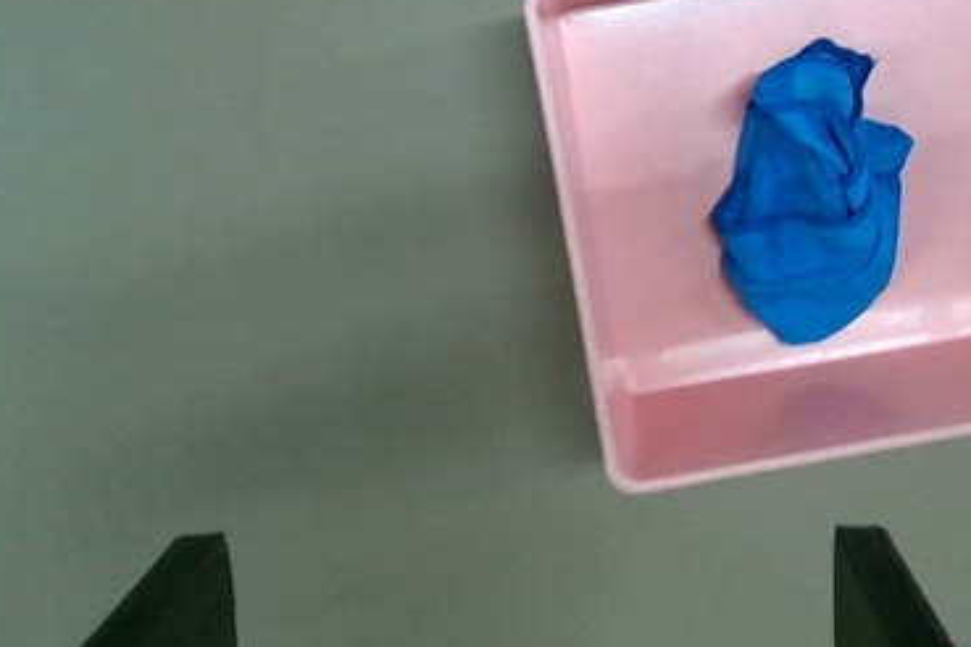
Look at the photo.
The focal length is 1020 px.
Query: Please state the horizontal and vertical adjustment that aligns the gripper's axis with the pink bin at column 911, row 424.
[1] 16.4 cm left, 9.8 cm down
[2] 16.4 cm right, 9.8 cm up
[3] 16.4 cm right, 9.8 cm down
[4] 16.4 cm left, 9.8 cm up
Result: [3]
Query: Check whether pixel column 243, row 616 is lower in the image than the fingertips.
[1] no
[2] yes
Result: [2]
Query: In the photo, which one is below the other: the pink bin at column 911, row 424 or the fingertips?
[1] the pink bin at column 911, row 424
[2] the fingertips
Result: [2]
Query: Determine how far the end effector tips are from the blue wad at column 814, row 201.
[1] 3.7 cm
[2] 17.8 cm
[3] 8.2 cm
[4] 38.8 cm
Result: [4]
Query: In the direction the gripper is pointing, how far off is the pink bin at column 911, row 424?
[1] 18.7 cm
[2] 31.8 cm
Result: [2]
